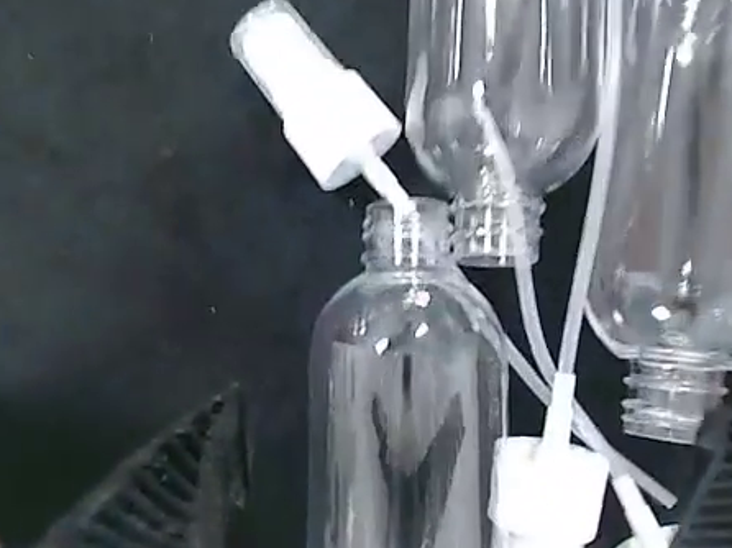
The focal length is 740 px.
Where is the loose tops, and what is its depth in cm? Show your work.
Position in the image: (319, 94)
Endpoints: (285, 133), (362, 78)
Size in pixels = √((362 - 285)² + (133 - 78)²) = 95 px
Actual size ≈ 2.2 cm
Depth = focal length × actual size / size in pixels = 740 × 2.2 / 95 = 17.1 cm
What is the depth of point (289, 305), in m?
0.184
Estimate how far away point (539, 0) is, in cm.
16.1
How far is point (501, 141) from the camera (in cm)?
16.2
